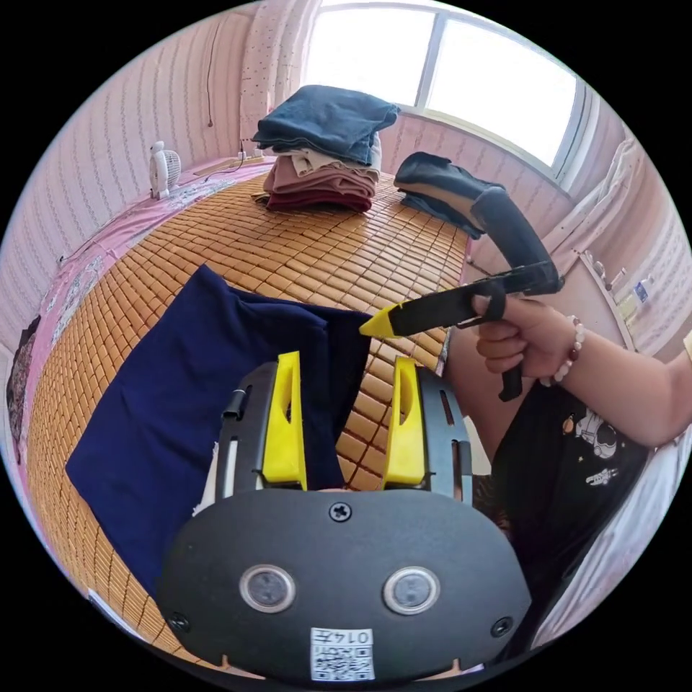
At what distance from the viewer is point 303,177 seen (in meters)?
0.31

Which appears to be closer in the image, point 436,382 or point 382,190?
point 436,382

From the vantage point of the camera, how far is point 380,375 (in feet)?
0.72

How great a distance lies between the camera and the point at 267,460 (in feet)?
0.21

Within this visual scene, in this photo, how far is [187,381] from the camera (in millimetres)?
187

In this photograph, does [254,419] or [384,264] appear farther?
[384,264]

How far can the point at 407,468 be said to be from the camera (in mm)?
61

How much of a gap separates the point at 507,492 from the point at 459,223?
0.61 meters

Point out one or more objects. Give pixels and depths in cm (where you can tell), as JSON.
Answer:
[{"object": "navy shirt", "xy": [187, 403], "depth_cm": 17.6}, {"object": "bamboo mat", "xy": [303, 245], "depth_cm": 32.2}, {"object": "small fan", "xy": [163, 167]}]

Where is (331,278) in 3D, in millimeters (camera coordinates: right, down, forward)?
(-24, -110, 286)

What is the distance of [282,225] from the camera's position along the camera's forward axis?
1.169ft

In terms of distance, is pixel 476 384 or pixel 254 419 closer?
pixel 254 419

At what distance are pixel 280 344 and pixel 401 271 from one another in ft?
0.75

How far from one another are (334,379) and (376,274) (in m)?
0.19

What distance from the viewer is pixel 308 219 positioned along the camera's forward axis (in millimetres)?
372

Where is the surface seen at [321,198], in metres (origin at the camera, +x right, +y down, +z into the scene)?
(-0.057, -0.328, 0.356)

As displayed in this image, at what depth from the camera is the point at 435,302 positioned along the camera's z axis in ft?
0.42

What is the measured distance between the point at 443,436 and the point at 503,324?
0.374 feet
